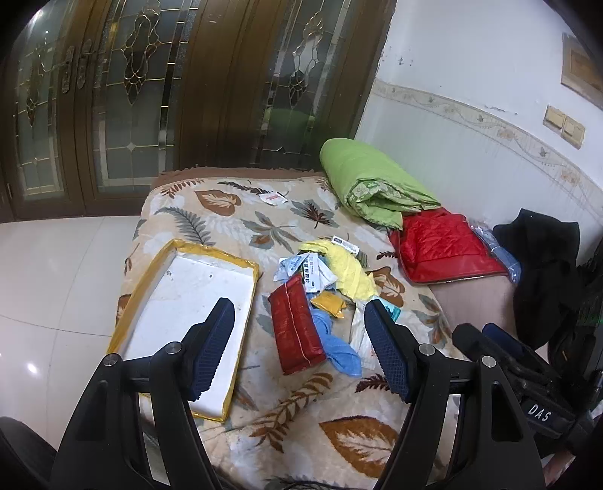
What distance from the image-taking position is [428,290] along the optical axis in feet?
1.79

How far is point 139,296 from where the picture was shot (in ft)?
1.03

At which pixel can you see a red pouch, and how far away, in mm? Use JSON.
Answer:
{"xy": [297, 329], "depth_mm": 346}

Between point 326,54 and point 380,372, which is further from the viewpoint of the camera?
point 326,54

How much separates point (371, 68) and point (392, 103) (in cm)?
24.8

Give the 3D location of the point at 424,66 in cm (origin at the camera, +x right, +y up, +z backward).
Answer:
(63.0, 91.0, -77.4)

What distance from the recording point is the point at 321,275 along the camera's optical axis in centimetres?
45.9

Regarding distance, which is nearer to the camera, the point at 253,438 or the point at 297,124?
the point at 253,438

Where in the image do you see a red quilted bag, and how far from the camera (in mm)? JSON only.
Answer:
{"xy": [443, 241], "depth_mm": 539}

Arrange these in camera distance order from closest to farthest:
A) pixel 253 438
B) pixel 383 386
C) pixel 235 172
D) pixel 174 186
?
1. pixel 253 438
2. pixel 383 386
3. pixel 174 186
4. pixel 235 172

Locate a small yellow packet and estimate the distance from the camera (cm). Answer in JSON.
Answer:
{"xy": [329, 303], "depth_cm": 41.8}

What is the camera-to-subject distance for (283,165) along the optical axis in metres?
1.28

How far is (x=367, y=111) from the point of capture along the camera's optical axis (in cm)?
113.9

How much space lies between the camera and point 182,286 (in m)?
0.39

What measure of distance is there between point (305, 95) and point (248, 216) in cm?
84.4

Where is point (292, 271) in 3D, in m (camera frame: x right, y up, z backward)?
(-0.013, -0.048, -0.456)

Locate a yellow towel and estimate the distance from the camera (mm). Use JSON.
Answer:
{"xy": [349, 271], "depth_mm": 484}

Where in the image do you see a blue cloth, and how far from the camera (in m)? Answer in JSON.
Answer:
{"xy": [337, 345], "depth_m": 0.361}

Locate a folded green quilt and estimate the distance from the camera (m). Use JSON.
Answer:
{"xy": [371, 184], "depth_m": 0.638}

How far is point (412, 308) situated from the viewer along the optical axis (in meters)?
0.51

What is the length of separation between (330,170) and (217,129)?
25.20 inches

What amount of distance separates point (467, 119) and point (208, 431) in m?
1.19

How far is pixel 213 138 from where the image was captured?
1.04 metres
